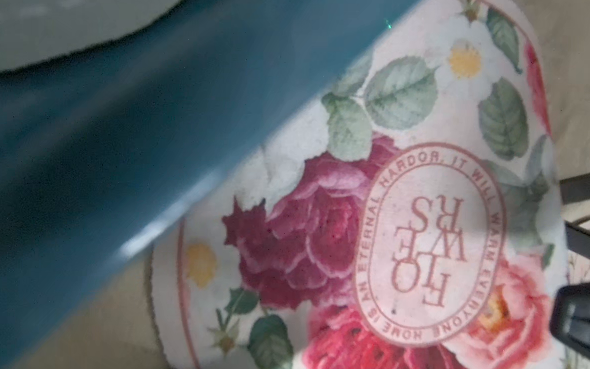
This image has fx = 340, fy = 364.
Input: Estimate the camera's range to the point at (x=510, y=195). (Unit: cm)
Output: I'd estimate 13.9 centimeters.
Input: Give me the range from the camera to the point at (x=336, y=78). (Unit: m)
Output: Maybe 0.107 meters.
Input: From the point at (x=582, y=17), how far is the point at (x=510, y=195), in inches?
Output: That's roughly 4.0 inches.
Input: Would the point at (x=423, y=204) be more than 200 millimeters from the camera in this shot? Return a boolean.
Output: False
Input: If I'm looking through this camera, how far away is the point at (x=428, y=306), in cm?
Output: That's 12.9 centimeters.
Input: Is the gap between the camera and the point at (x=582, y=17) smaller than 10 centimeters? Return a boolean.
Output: False
